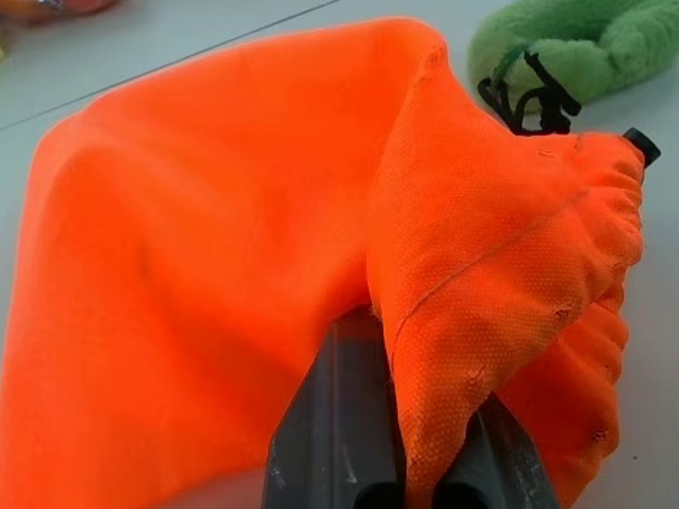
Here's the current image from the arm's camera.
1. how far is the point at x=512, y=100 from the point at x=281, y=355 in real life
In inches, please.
It's about 5.2 in.
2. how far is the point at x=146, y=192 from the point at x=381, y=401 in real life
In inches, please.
It's about 3.4 in.
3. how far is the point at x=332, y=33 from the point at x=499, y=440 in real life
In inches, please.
It's about 3.8 in.
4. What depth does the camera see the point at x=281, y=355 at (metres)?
The camera is 0.101 m from the point at x=281, y=355.
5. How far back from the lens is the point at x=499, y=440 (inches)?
The camera is 2.5 in from the point at x=499, y=440.
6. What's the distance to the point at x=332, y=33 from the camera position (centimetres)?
It's roughly 12.8 cm from the lens.
